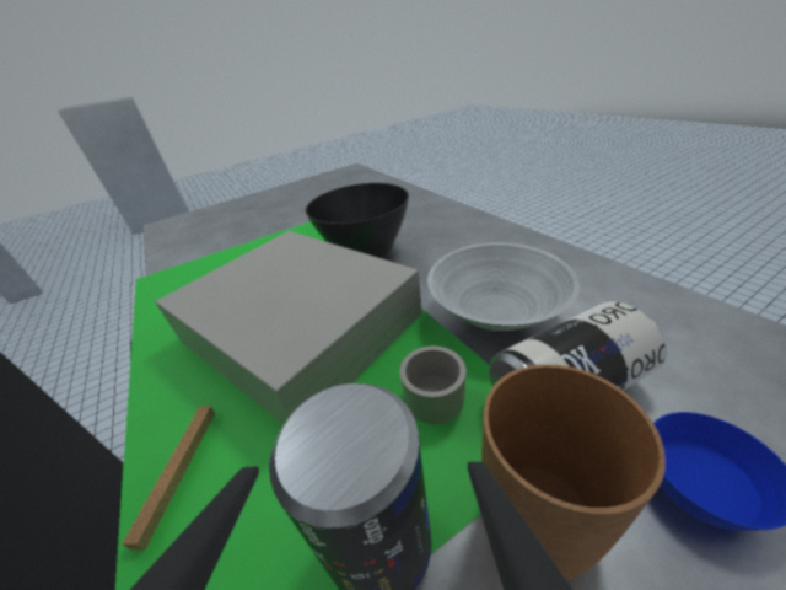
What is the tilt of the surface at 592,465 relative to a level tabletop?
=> 87°.
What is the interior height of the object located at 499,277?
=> 4 cm.
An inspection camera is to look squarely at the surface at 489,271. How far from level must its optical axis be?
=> 44°.
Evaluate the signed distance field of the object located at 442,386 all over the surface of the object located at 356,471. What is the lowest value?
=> 6 cm.
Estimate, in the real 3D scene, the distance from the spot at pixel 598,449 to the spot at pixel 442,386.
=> 13 cm.
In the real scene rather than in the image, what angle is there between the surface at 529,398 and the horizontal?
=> 89°.
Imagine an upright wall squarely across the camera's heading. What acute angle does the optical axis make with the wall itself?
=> 54°.
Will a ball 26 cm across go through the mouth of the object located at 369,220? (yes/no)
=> No.
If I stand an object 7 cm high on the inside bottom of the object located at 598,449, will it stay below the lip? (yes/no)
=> Yes.
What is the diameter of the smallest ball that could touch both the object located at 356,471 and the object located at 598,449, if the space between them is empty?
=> 3 cm.
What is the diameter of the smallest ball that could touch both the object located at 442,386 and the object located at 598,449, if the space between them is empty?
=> 5 cm.
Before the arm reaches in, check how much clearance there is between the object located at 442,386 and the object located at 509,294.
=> 3 cm.
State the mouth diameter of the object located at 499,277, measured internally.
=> 14 cm.
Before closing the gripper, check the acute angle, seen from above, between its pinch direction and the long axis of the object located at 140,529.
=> 87°.
